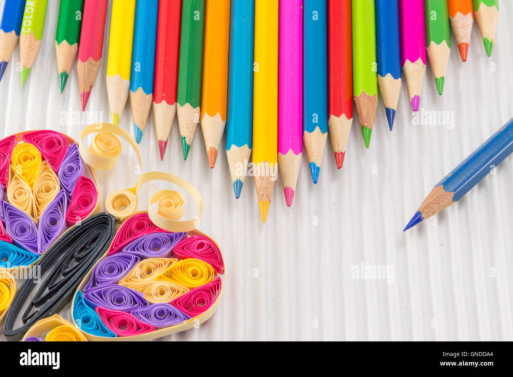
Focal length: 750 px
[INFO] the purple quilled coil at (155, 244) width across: 7 mm.
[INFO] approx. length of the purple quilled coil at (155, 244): 19 mm.
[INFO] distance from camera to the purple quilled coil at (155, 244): 216 mm.
